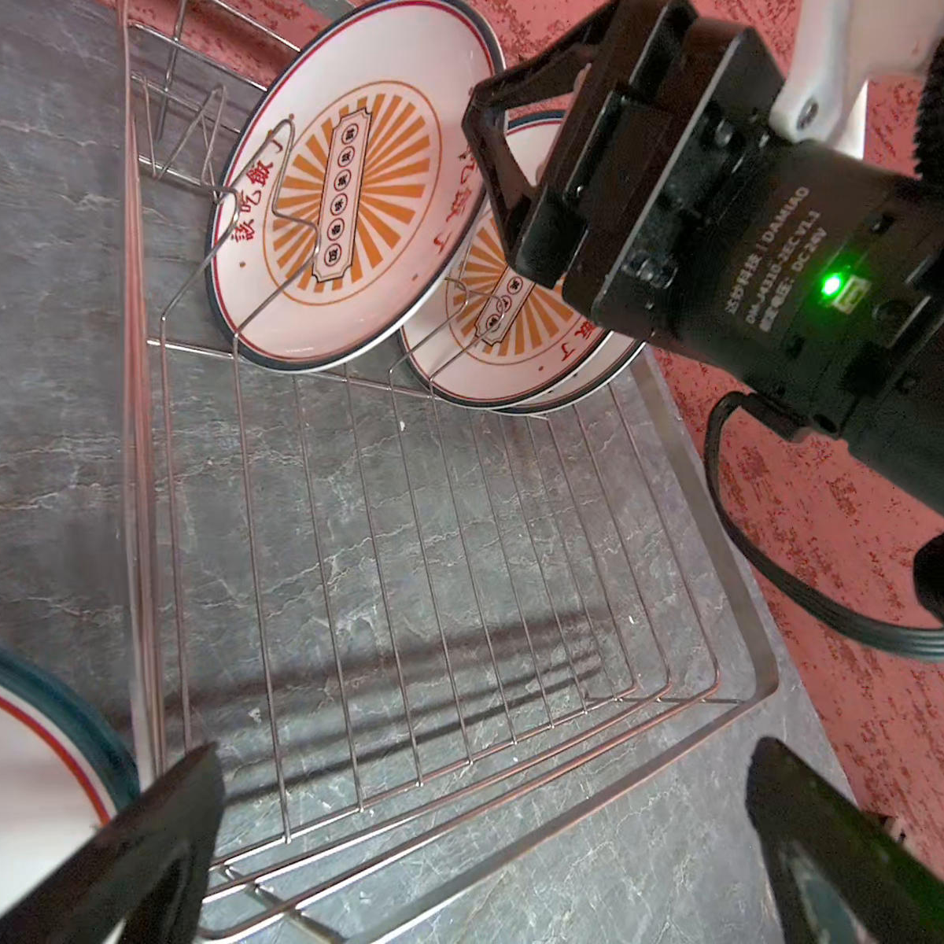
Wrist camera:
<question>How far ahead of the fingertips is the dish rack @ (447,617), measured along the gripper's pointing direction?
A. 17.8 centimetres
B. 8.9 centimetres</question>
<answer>A. 17.8 centimetres</answer>
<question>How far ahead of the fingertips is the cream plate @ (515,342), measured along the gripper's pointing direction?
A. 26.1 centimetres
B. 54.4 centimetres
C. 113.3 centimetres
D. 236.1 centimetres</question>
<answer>A. 26.1 centimetres</answer>
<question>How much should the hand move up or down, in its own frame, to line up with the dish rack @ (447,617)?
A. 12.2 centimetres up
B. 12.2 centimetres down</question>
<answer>B. 12.2 centimetres down</answer>
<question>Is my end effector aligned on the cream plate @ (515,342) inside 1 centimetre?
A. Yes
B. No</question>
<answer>B. No</answer>
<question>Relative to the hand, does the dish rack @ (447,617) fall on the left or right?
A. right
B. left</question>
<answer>B. left</answer>
